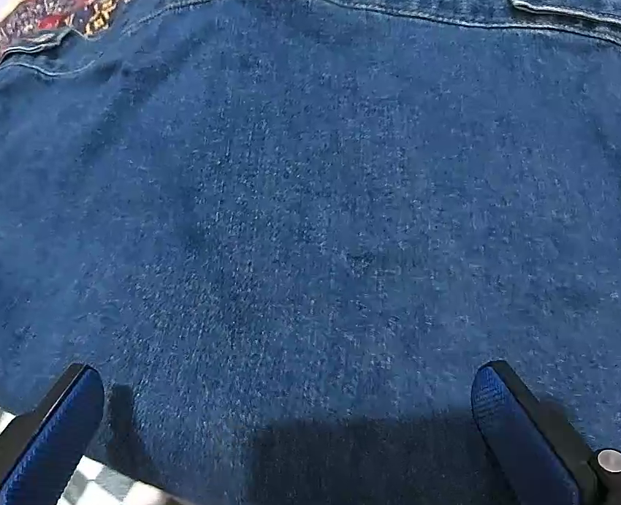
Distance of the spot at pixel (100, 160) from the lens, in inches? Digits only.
6.4
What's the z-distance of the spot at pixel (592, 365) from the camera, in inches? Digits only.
4.4
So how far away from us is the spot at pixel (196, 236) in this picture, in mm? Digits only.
144
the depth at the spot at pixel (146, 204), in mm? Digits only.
153
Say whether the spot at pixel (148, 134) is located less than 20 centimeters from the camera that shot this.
yes
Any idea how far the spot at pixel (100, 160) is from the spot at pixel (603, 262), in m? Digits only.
0.188
